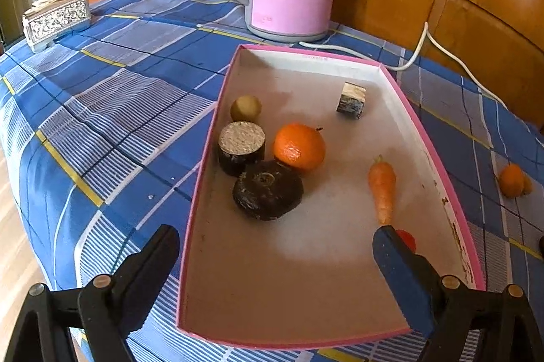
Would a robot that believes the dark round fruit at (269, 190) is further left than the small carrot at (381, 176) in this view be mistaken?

no

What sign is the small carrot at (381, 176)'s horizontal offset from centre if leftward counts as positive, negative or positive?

negative

